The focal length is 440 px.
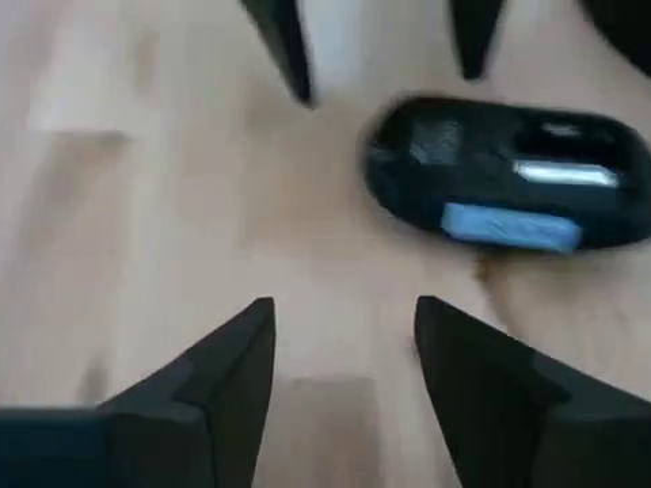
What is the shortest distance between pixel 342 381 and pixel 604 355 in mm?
87

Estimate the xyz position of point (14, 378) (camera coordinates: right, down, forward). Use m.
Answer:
(-0.086, 0.037, 0.117)

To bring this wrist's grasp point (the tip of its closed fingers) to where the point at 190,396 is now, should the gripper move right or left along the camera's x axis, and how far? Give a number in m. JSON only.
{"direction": "left", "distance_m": 0.026}

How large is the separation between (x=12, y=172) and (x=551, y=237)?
18.5cm

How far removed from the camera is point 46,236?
140 millimetres

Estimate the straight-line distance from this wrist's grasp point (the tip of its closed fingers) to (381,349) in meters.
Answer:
0.03

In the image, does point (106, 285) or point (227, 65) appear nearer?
point (106, 285)

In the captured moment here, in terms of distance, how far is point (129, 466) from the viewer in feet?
0.11

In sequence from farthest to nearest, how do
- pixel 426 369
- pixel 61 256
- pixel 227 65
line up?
1. pixel 227 65
2. pixel 61 256
3. pixel 426 369

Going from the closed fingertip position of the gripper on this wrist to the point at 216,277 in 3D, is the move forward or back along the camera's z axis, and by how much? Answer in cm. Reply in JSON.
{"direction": "forward", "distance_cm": 3.0}

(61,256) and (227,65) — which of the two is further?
(227,65)

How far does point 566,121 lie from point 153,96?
6.13 inches

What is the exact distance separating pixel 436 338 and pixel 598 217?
3.34 inches

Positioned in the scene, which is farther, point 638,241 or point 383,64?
point 383,64

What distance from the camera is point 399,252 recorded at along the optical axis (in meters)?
0.15

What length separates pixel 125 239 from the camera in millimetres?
143

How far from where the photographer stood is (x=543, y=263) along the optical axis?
15.8 centimetres

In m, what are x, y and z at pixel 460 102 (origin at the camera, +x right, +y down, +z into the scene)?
(0.048, -0.051, 0.158)

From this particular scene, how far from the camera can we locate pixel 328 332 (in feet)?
0.44

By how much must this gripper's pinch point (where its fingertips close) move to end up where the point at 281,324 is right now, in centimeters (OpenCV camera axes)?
(-2.1, 0.6, 2.5)

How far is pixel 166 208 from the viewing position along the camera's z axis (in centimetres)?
15.0

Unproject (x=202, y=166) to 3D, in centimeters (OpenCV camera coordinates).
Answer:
(-4.5, -2.9, 16.1)

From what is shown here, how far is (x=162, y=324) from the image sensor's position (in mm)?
130

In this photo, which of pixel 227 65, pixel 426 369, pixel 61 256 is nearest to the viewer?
pixel 426 369

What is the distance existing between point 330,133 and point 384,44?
6.5 centimetres

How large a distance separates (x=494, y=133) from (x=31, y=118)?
0.563 ft

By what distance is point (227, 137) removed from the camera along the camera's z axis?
169 mm
